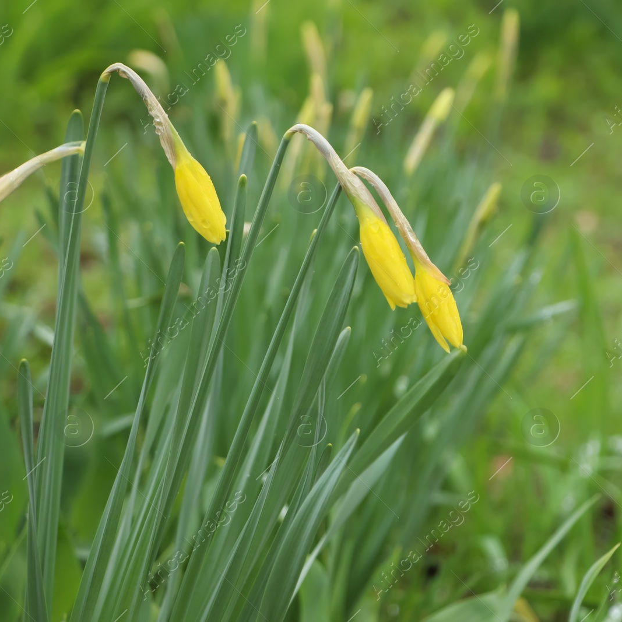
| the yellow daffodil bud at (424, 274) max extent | 0.080 m |
